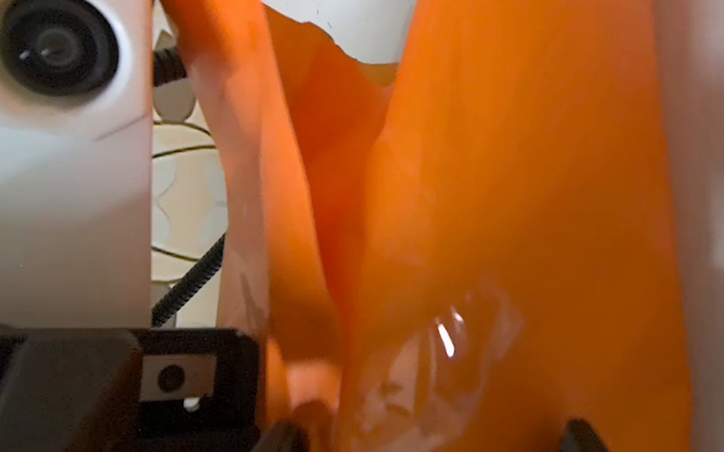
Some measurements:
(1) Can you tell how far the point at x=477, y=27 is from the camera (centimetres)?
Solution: Depth: 8.8 cm.
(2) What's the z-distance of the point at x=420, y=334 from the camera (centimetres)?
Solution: That's 9.0 cm.
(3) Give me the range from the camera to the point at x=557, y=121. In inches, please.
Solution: It's about 3.5 in away.
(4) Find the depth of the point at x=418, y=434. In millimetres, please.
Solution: Roughly 89 mm from the viewpoint.
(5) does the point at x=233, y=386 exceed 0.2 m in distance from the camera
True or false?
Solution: False
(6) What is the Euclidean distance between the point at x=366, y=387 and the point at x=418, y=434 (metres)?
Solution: It's about 0.010 m.
